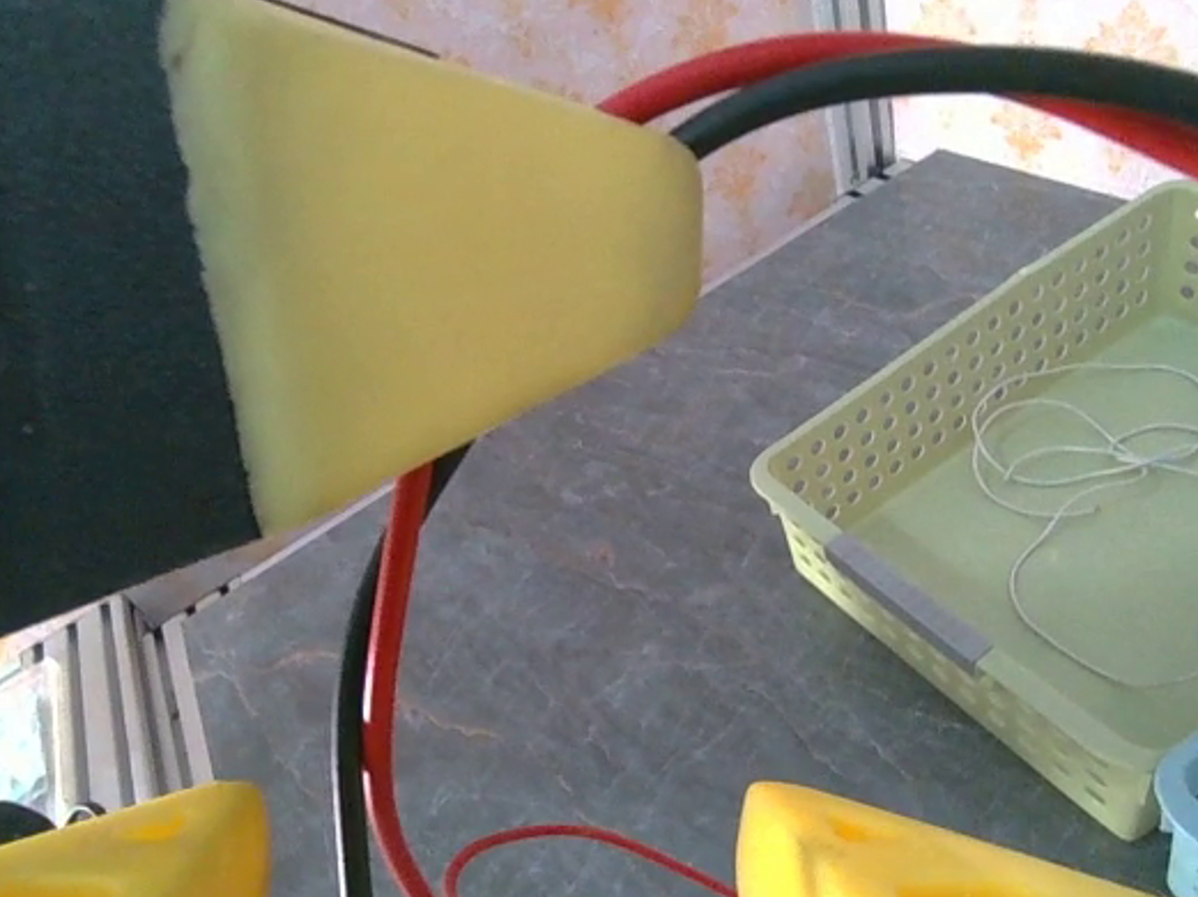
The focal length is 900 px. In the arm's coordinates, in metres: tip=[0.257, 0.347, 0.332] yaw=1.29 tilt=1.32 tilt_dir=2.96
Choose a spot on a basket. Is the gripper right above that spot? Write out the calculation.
Basket: at (868, 484)
Spot straight below the gripper: (504, 825)
Offset right in the picture ≈ 0.100 m
Offset up in the picture ≈ 0.312 m
Picture right, in the arm's axes = (cos(yaw), sin(yaw)) = (cos(1.29), sin(1.29)) = (0.277, 0.961)
Picture up, in the arm's axes = (-sin(yaw), cos(yaw)) = (-0.961, 0.277)
Move = offset right × picture right + offset up × picture up = 0.100 × (0.277, 0.961) + 0.312 × (-0.961, 0.277) = (-0.272, 0.183) m
Target = tip + move = (0.257, 0.347) + (-0.272, 0.183) = (-0.015, 0.530) m
Length of the move = √((-0.272)² + 0.183²) = 0.328 m
Lined up (within 0.02 m)? 0.328 ≥ 0.02, so no
